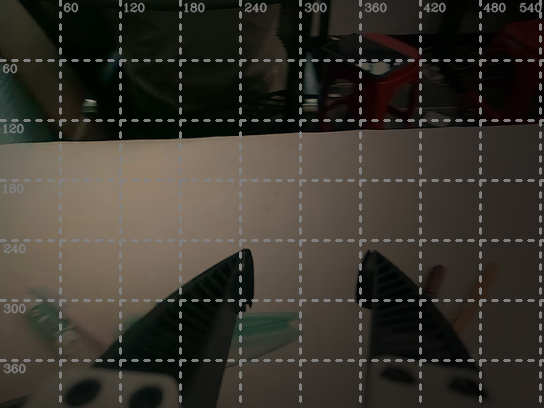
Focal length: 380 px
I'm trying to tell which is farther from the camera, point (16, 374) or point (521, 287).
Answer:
point (521, 287)
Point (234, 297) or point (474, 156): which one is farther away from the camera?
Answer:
point (474, 156)
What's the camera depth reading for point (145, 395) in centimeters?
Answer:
7.3
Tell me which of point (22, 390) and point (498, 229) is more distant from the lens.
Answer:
point (498, 229)
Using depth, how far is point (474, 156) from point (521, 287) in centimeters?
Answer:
21.3
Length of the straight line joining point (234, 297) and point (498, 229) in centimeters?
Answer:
46.6
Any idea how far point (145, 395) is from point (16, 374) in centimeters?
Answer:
37.5
